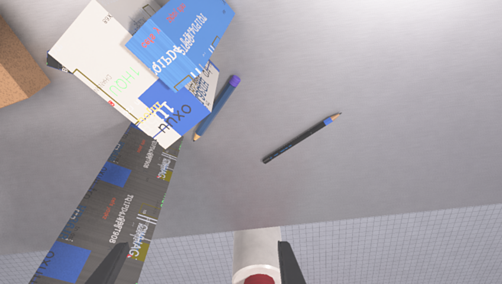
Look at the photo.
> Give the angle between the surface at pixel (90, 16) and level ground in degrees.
0°
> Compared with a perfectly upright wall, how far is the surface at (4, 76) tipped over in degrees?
90°
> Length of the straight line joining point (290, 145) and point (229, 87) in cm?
10.3 cm
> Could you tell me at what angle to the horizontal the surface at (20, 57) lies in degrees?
90°
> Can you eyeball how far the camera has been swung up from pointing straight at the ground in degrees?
33°
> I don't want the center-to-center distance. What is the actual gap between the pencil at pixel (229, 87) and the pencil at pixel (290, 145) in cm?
8.0 cm
